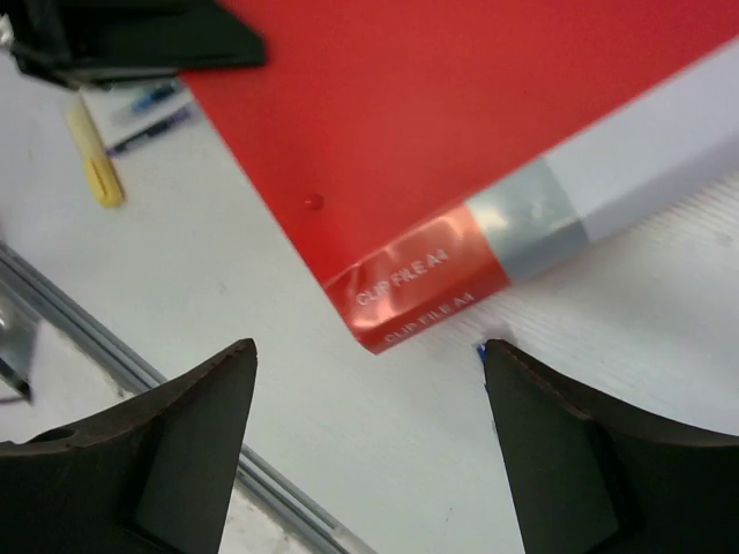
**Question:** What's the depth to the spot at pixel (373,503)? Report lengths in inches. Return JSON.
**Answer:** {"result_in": 13.2}

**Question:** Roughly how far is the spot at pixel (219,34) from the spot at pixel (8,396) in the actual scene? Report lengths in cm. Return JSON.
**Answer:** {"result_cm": 58.2}

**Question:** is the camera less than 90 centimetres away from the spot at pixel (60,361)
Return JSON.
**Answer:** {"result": true}

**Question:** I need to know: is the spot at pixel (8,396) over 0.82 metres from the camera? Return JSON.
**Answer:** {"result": false}

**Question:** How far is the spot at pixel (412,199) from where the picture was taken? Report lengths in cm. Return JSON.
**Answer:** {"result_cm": 21.3}

